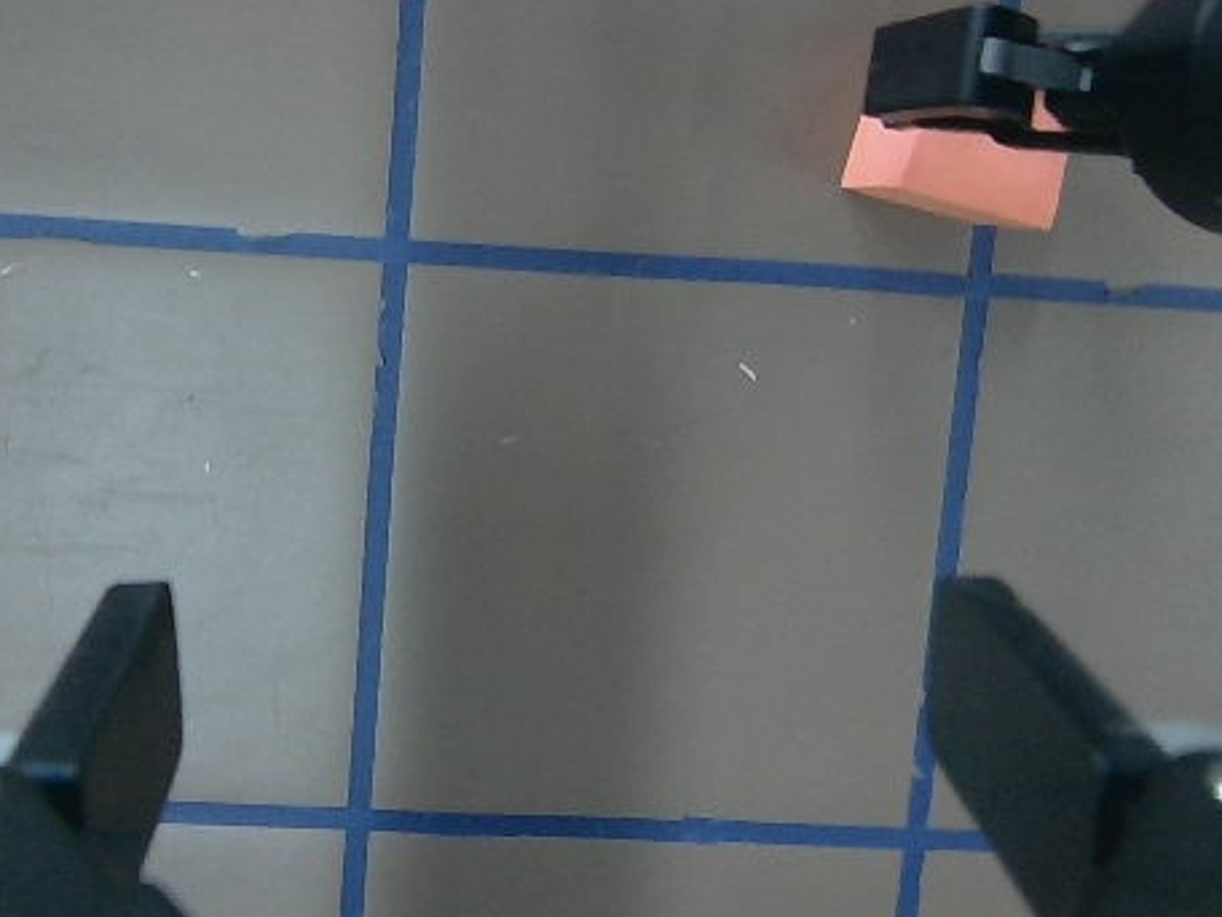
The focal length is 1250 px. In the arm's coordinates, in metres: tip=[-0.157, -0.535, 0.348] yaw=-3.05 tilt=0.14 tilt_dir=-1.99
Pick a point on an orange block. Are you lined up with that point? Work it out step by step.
Orange block: at (949, 172)
Where the gripper would land: (451, 326)
Offset right in the picture ≈ 0.177 m
Offset up in the picture ≈ 0.058 m
Picture right, in the arm's axes = (cos(yaw), sin(yaw)) = (cos(-3.05), sin(-3.05)) = (-0.996, -0.091)
Picture up, in the arm's axes = (-sin(yaw), cos(yaw)) = (0.091, -0.996)
Move = offset right · picture right + offset up · picture up = 0.177 · (-0.996, -0.091) + 0.058 · (0.091, -0.996) = (-0.171, -0.074) m
New position = tip + move = (-0.157, -0.535) + (-0.171, -0.074) = (-0.328, -0.609) m
Length of the move = √((-0.171)² + (-0.074)²) = 0.186 m
Lined up (within 0.02 m)? 0.186 ≥ 0.02, so no
